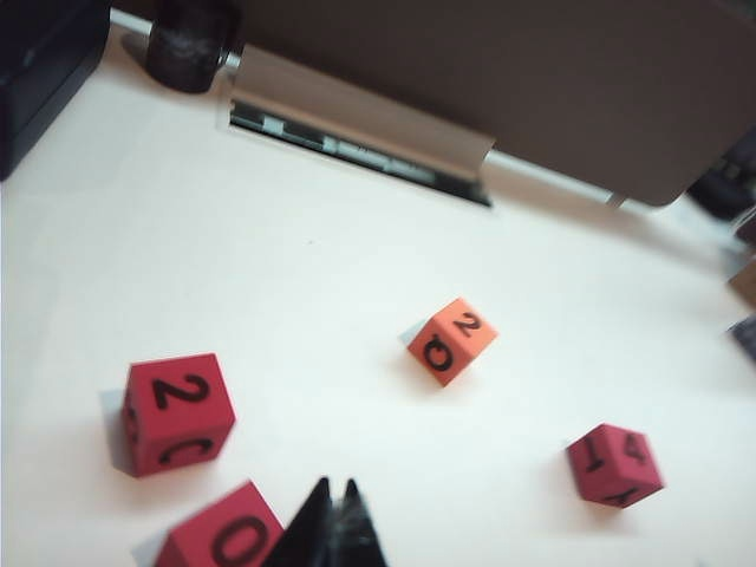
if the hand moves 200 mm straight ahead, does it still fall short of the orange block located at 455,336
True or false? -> true
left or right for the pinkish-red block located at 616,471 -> Right, I think.
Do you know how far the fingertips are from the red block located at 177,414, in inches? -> About 9.7 in from the red block located at 177,414.
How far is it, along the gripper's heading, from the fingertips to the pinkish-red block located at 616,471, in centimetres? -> 25.4 cm ahead.
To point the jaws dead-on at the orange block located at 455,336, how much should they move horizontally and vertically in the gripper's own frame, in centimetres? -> The alignment correction needed for the orange block located at 455,336 in the gripper's own frame is 6.5 cm right and 18.6 cm down.
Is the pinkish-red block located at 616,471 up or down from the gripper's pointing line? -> For pointing at the pinkish-red block located at 616,471, the required vertical shift in the gripper's frame is down.
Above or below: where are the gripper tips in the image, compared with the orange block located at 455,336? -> The gripper tips appear below the orange block located at 455,336 in the image.
